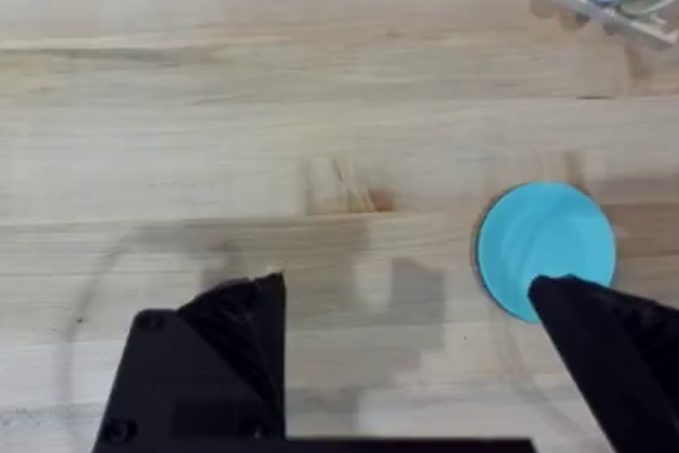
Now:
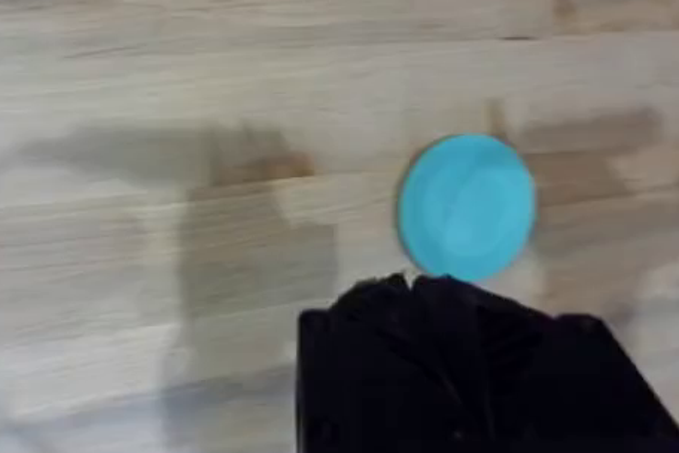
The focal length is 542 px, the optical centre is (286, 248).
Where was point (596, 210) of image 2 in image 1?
out of view
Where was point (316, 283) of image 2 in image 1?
[394, 310]
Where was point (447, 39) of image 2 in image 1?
[525, 97]
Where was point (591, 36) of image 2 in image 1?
[671, 97]
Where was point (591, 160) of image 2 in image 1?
[676, 213]
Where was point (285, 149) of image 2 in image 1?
[370, 187]
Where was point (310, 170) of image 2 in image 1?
[393, 206]
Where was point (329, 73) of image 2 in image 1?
[414, 123]
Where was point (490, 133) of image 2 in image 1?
[568, 182]
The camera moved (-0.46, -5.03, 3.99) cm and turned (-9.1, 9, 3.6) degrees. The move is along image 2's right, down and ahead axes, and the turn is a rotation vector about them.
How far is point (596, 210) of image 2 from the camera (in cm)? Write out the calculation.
Match in image 1: out of view, so can't triangulate
Depth ≈ 46.1 cm
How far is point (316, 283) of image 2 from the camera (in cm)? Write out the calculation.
Match in image 1: (394, 310)
Lens distortion: small
Corrected for the turn = (394, 310) rotated by (9.1, -9, -3.6) degrees = (308, 219)
Parallax in y = 219 − 283 = -64 px
Pixels from centre = 219 − 248 = -29 px
Depth = (focal length × move down − pixels from centre × move ahead) ÷ parallax = (542 × (-5.03) − (-29) × 3.99) ÷ (-64) = (-2726.26 − (-115.71)) ÷ (-64) = -2610.55 ÷ (-64) = 40.8 cm
